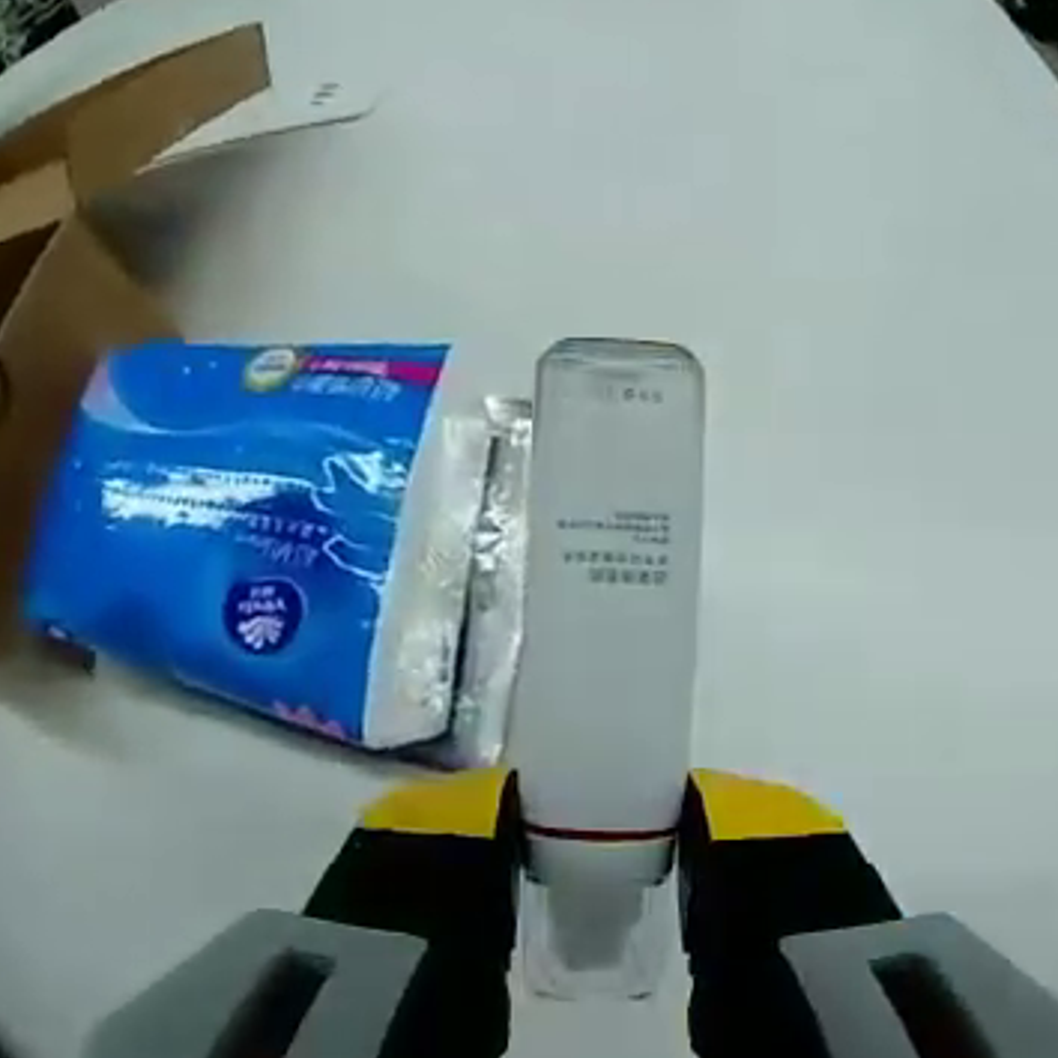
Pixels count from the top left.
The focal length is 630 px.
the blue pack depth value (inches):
5.0
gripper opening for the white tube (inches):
1.1
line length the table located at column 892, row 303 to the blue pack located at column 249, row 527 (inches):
9.0
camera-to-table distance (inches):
8.5
